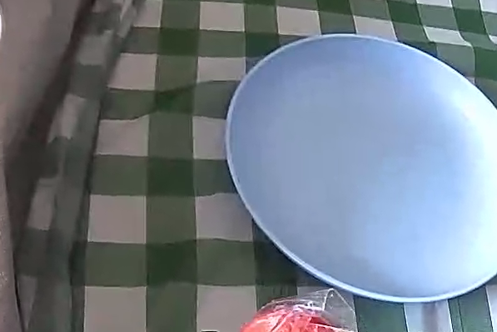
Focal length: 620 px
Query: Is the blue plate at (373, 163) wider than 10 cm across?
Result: Yes.
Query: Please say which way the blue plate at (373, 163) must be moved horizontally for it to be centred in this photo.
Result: left
